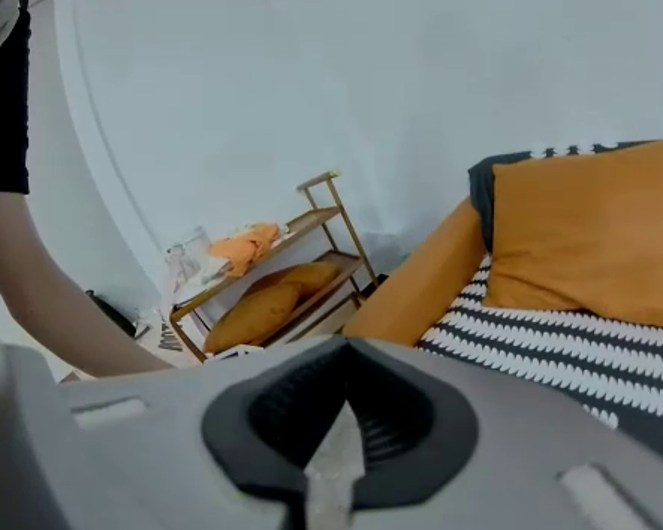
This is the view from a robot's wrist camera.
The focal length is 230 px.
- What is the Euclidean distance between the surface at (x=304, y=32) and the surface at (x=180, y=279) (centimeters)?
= 117.6
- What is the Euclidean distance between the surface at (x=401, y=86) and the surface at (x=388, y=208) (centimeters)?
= 55.8
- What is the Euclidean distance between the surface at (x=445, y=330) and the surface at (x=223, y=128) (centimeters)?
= 104.2
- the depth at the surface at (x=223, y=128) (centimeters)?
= 78.3
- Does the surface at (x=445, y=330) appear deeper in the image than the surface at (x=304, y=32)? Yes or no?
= No.
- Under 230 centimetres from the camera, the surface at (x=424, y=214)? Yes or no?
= Yes.
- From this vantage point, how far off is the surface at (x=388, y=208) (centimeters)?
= 104.8
